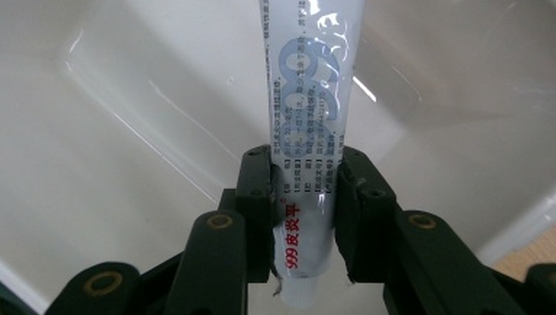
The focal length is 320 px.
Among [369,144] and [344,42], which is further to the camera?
[369,144]

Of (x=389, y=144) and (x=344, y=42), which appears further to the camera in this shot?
(x=389, y=144)

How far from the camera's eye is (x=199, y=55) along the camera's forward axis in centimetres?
21.3

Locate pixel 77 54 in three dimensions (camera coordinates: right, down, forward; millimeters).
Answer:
(-144, -74, 224)

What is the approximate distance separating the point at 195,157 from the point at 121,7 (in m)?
0.114

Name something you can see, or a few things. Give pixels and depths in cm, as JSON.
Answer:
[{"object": "white ointment tube", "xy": [311, 112], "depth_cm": 8.5}]

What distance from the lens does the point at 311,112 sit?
0.279 ft

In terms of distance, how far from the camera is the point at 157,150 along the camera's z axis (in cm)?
23.1

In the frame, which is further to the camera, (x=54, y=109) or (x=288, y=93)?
(x=54, y=109)

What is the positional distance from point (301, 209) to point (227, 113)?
139 mm

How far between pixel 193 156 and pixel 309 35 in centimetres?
16.8

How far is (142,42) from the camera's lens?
216 mm

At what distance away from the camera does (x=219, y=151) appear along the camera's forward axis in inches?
8.87

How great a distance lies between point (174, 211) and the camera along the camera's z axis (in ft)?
0.767

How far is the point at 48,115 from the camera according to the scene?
0.675 feet

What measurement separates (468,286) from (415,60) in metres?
0.169

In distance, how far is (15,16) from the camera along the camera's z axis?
0.190 meters

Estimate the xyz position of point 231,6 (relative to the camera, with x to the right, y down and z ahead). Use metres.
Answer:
(-0.030, -0.098, 0.203)
